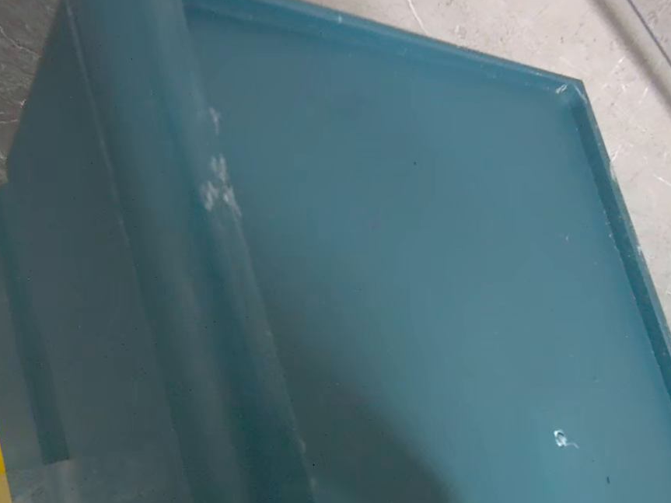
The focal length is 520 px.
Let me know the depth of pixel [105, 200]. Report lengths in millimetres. 82 millimetres.
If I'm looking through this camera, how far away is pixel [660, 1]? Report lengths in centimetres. 33.8 centimetres.
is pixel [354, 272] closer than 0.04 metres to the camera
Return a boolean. False
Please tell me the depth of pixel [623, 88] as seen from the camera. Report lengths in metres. 0.385 metres.
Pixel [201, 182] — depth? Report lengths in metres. 0.079 metres.
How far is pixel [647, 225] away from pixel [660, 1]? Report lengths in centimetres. 20.1 centimetres.
